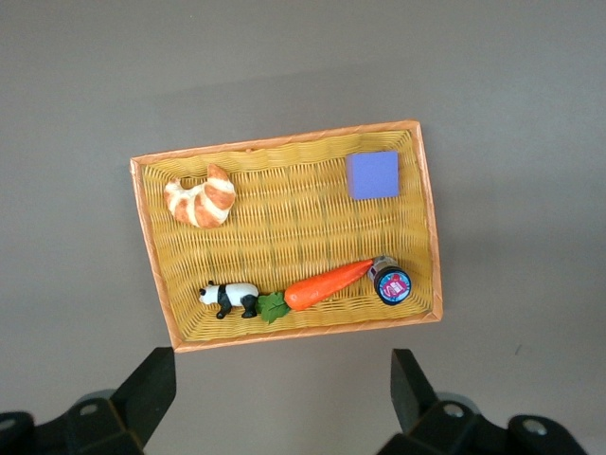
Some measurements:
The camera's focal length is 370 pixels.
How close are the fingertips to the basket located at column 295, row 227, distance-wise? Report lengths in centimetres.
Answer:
around 40.5 cm
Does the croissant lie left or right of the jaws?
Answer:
left
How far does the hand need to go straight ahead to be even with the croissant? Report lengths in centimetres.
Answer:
around 35.3 cm
